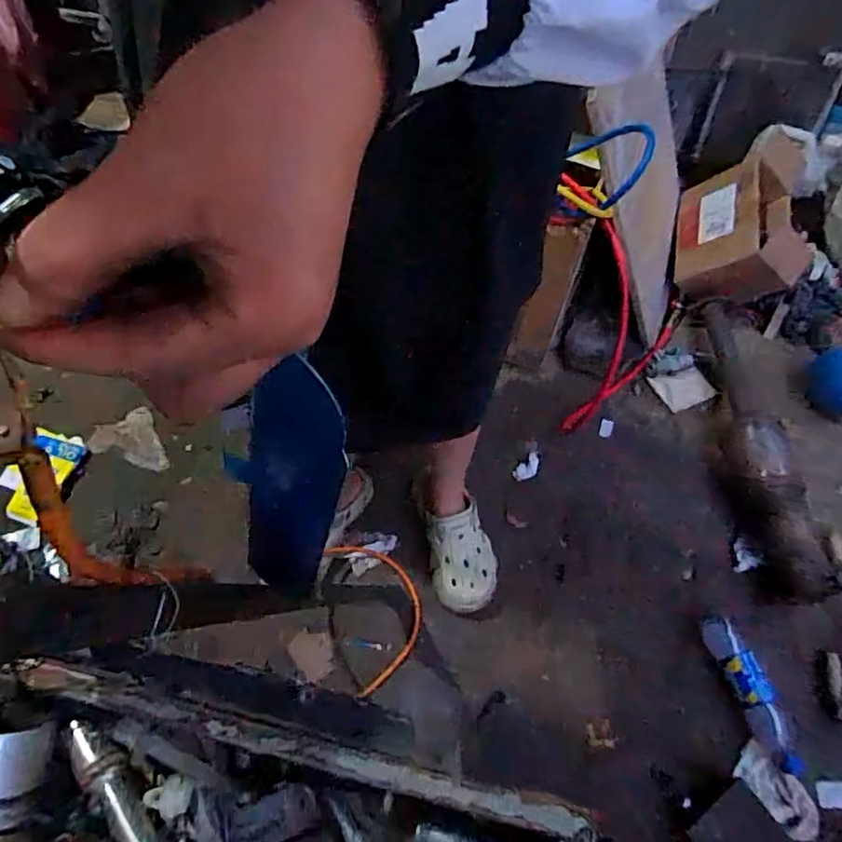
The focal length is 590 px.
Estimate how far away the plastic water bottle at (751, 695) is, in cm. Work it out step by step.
Edges: (712, 617), (797, 776)
Physical size ≈ 28.8 cm
Apparent size = √((797 − 712)² + (776 − 617)²) = 180 px
Depth = focal length × physical size ÷ apparent size = 590 × 28.8 ÷ 180 = 94.4 cm
